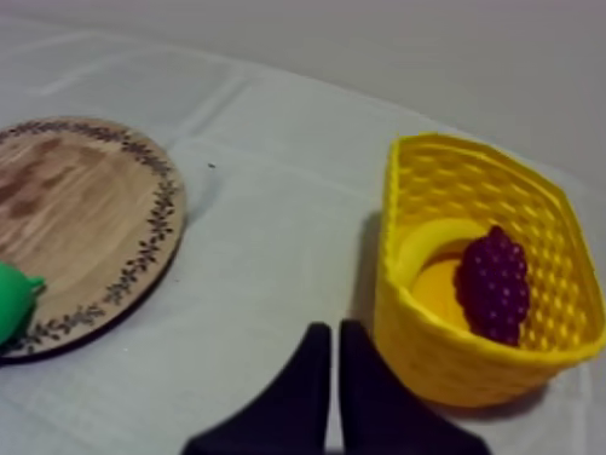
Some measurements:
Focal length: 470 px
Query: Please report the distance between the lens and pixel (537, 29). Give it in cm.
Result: Approximately 52.1 cm.
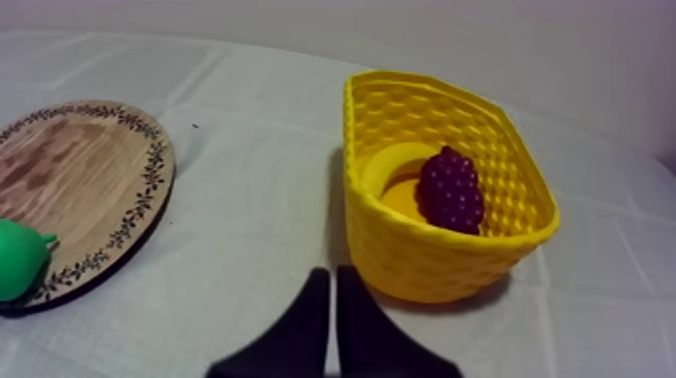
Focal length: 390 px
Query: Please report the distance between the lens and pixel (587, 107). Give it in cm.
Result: Approximately 63.5 cm.
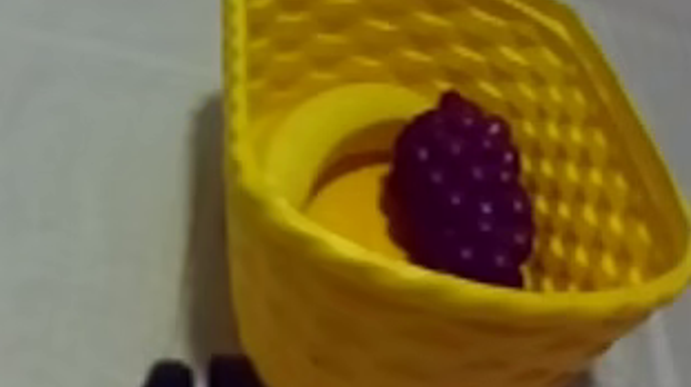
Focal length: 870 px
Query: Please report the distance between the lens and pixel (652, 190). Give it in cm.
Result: Approximately 33.8 cm.
